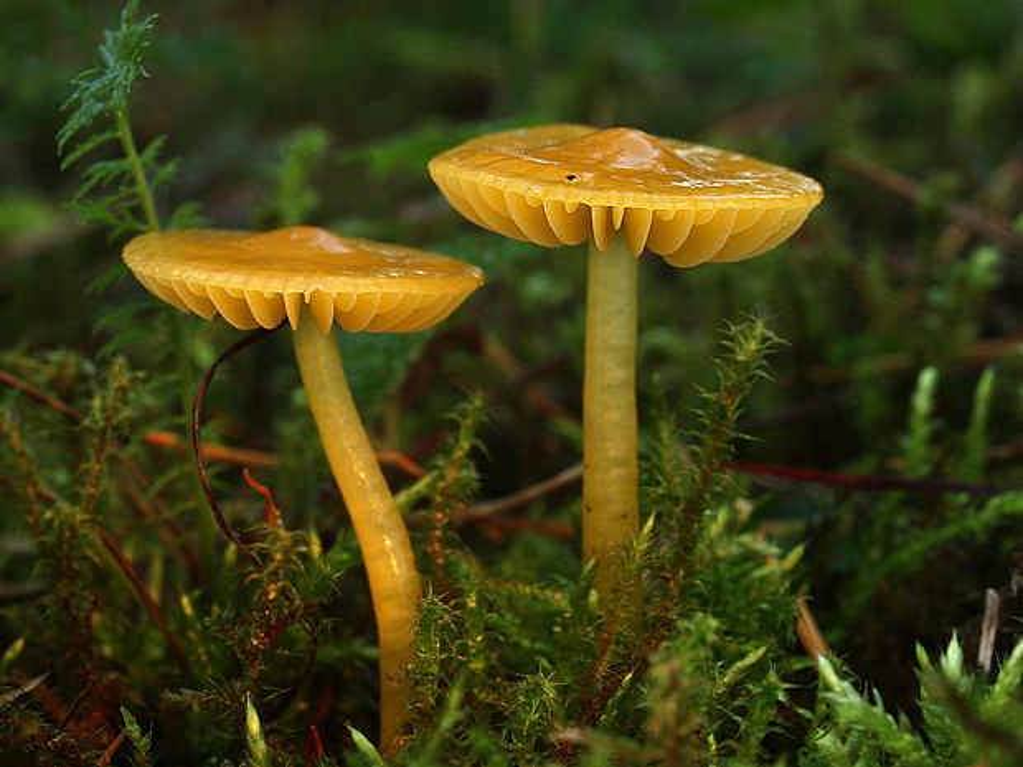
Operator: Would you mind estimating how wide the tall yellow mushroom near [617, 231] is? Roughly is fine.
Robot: about 42 mm
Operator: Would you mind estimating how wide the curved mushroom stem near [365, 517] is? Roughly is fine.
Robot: about 4 mm
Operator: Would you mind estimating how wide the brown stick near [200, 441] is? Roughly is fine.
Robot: about 1 mm
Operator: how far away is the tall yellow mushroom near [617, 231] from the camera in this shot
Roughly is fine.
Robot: about 121 mm
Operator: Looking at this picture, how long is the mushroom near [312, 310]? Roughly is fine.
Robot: about 47 mm
